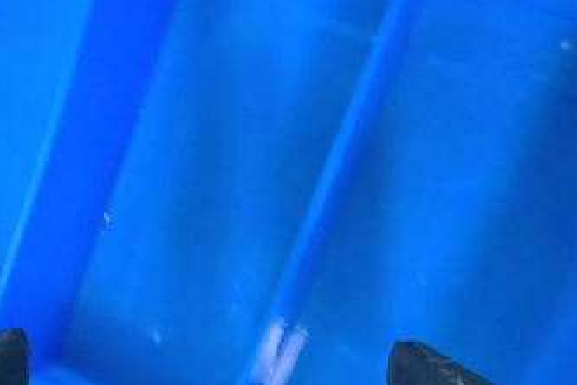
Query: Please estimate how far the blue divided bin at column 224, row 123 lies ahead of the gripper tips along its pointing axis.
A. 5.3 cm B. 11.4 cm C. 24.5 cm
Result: B. 11.4 cm
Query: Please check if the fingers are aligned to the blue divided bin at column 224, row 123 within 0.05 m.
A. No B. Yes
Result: B. Yes
